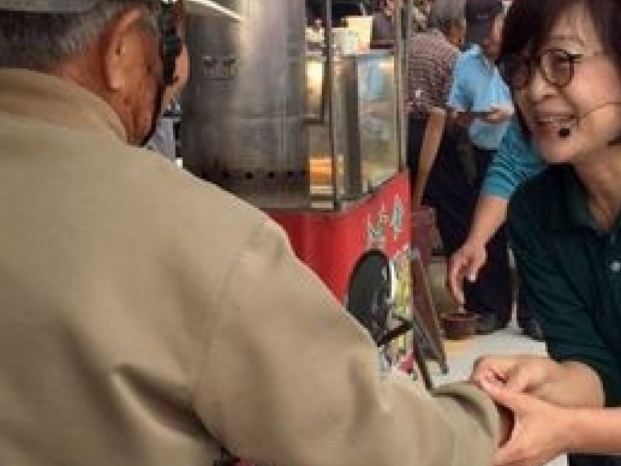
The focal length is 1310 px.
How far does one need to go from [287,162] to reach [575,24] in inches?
99.7

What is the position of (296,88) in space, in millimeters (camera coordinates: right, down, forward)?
(-48, -500, 4532)

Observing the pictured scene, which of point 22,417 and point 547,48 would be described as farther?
point 547,48

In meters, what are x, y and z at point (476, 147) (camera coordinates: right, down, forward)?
(1.04, -0.54, 8.16)

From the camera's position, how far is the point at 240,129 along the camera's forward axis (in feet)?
14.8

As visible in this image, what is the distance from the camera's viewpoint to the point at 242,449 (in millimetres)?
1436

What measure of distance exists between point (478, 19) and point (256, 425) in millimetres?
6785

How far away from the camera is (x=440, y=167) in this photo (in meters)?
8.70

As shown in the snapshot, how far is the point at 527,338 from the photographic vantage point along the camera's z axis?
7854 mm

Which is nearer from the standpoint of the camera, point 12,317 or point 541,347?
point 12,317

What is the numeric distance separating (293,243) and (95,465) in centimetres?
301

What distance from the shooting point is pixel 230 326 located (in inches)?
55.3

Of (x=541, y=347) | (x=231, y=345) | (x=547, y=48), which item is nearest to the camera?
(x=231, y=345)

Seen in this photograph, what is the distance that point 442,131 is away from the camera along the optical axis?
27.7 ft

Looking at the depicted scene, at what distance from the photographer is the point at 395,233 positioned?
5.47 meters

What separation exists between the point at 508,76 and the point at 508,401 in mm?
590

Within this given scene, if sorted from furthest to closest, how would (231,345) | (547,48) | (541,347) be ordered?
(541,347)
(547,48)
(231,345)

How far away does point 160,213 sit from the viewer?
144 cm

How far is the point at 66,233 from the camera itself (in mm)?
1437

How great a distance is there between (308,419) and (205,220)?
0.24 meters

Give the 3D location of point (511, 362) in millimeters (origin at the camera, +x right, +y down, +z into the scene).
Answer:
(331, 213, 2138)

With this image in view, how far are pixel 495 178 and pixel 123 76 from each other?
3.09m

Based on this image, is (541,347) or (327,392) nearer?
(327,392)
